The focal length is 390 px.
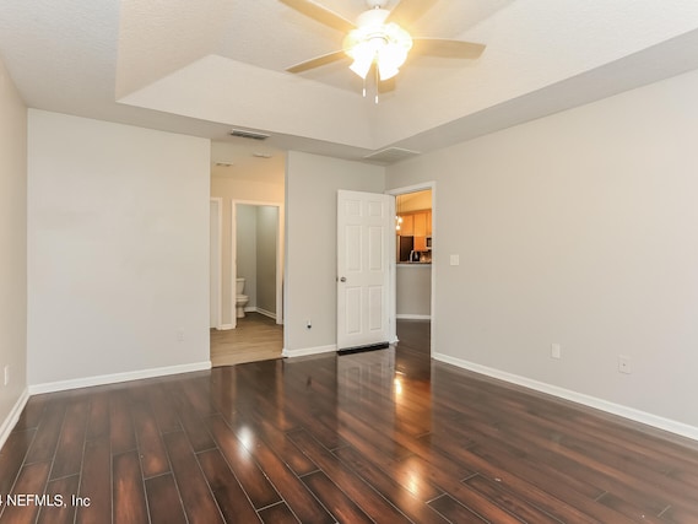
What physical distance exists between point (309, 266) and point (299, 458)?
9.25 ft

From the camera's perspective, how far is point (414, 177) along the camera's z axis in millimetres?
5043

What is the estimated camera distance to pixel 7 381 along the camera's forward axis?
2749mm

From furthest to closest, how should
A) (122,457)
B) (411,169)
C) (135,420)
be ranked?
(411,169)
(135,420)
(122,457)

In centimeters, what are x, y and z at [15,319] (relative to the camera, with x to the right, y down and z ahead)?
(-257, 44, 298)

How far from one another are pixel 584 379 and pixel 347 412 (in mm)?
2025

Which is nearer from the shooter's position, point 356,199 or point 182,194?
point 182,194

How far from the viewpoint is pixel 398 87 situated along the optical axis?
12.5 ft

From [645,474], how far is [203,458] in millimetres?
2583

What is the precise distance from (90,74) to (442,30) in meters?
2.59

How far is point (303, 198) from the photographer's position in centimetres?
485

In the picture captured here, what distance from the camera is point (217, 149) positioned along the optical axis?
4639 mm

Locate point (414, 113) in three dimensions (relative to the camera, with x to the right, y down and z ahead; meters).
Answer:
(0.67, -1.53, 3.97)

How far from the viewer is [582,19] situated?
2.42m

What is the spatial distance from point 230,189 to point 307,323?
2.87 meters

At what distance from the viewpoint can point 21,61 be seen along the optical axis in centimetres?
261

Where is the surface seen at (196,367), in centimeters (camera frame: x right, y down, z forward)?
(-163, 113, 415)

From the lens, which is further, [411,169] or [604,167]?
[411,169]

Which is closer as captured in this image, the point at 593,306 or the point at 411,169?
the point at 593,306

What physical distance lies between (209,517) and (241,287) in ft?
20.1

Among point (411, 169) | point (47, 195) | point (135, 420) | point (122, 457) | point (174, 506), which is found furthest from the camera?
point (411, 169)

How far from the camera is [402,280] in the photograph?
7.82 m

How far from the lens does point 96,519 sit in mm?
1798
